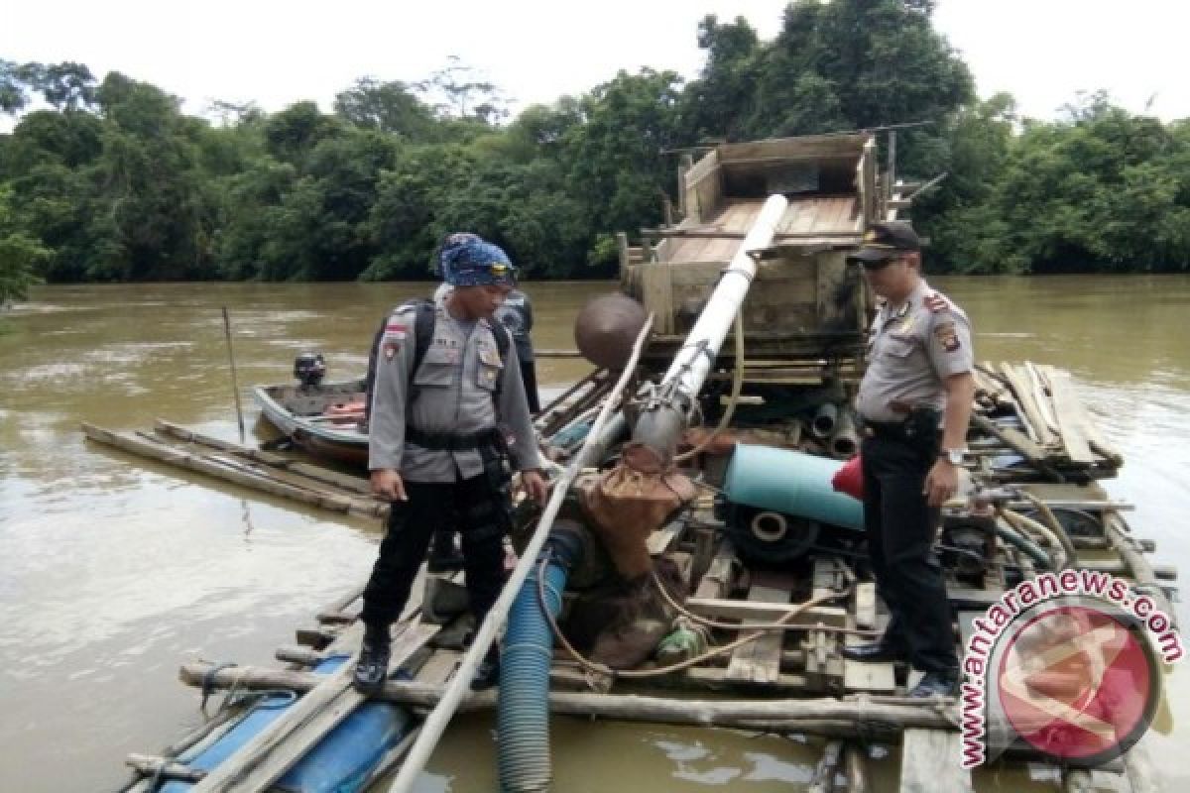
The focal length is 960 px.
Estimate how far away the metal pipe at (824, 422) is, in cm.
702.7
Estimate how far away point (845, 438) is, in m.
6.613
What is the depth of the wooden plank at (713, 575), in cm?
491.0
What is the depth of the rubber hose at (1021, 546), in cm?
478.1
